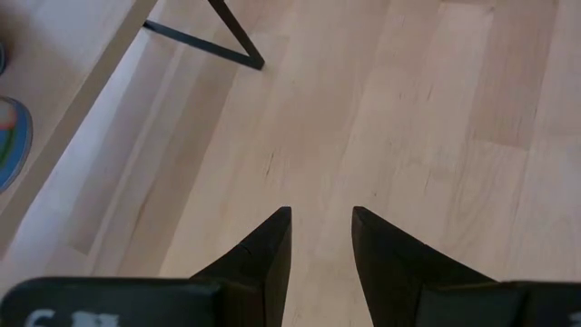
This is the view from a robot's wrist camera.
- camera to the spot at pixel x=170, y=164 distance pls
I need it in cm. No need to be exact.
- 32 cm
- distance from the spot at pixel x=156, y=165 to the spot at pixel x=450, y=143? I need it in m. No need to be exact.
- 0.29 m
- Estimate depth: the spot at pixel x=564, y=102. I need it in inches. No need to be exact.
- 9 in
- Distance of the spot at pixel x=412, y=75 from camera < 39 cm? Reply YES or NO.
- YES
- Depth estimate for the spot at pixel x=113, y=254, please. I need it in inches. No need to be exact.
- 12 in
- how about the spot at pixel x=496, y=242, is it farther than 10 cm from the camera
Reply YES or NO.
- YES
